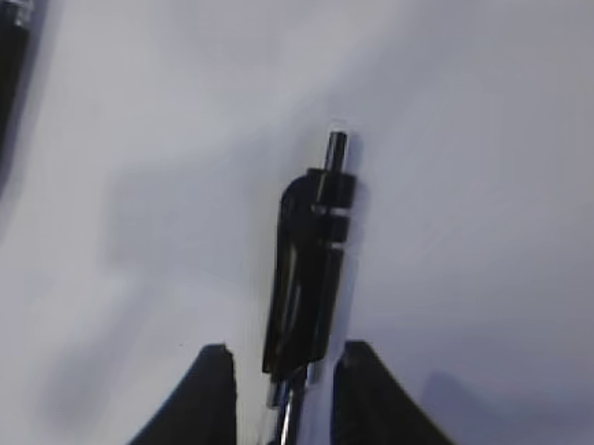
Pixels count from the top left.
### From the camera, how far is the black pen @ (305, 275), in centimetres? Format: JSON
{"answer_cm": 15.0}

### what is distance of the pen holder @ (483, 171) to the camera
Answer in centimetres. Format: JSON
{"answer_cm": null}

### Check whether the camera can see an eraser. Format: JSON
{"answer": false}

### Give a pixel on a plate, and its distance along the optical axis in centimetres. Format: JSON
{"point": null, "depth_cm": null}

